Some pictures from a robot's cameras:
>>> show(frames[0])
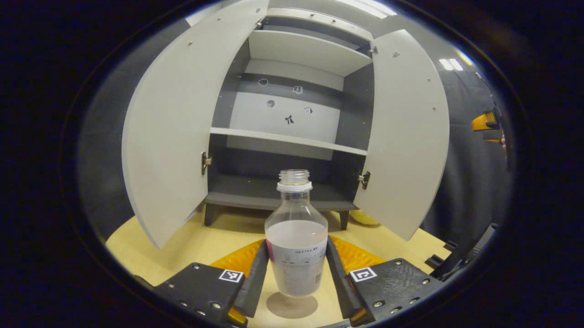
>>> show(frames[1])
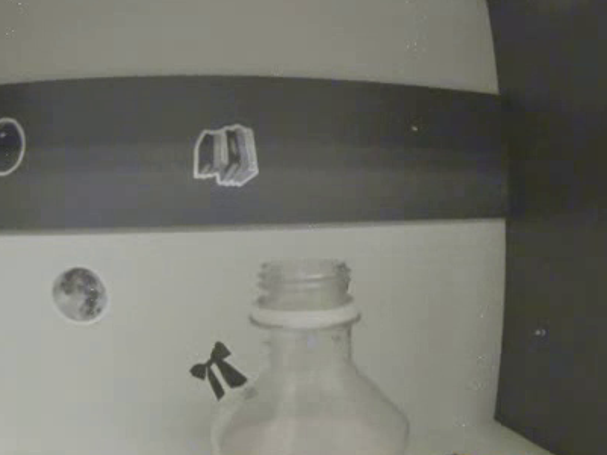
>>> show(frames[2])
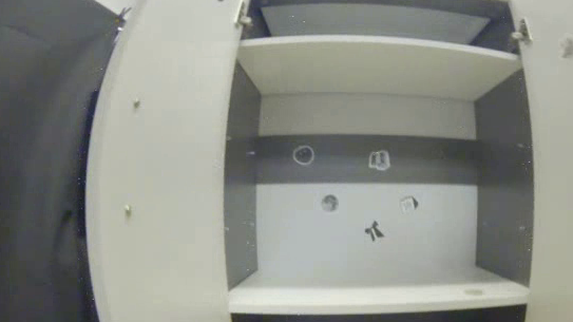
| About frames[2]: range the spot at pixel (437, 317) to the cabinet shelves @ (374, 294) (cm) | 27 |
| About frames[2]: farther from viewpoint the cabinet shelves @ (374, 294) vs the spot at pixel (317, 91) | spot at pixel (317, 91) |
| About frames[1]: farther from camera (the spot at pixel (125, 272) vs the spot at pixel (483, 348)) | spot at pixel (483, 348) |
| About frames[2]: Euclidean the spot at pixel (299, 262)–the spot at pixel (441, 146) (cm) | 45 |
